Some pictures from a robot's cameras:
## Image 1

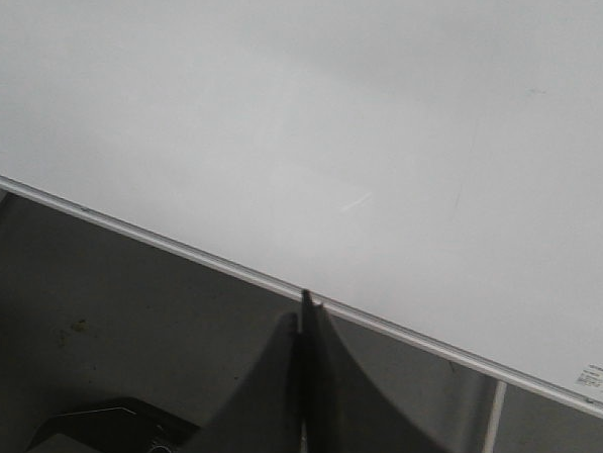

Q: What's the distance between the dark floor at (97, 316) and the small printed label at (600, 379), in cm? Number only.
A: 105.1
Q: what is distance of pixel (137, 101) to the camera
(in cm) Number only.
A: 43.0
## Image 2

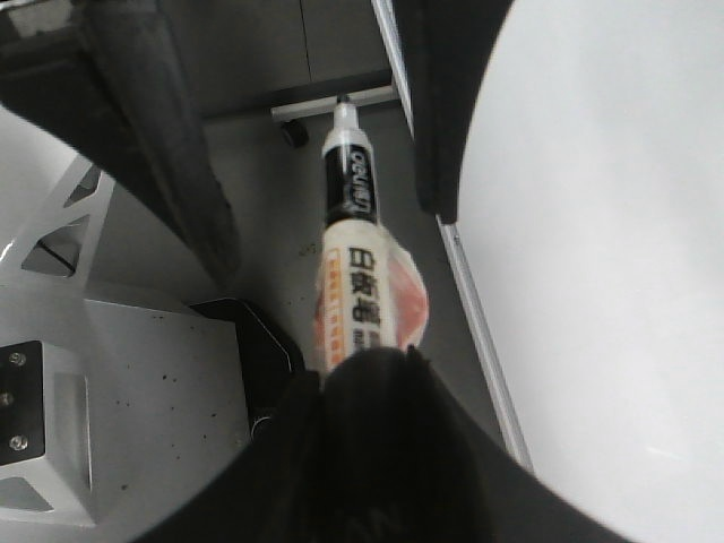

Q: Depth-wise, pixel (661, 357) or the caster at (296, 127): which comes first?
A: pixel (661, 357)
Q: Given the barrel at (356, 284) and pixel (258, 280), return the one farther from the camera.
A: pixel (258, 280)
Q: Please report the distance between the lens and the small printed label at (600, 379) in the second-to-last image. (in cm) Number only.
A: 43.4
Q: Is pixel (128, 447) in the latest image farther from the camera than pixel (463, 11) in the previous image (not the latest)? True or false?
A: True
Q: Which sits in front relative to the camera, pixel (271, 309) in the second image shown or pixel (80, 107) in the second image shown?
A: pixel (80, 107) in the second image shown
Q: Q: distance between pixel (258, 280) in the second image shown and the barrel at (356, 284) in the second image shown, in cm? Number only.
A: 106.2
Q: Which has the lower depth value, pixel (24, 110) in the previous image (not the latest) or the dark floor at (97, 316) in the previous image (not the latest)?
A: pixel (24, 110) in the previous image (not the latest)
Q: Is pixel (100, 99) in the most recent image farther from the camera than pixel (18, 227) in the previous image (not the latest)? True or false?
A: False
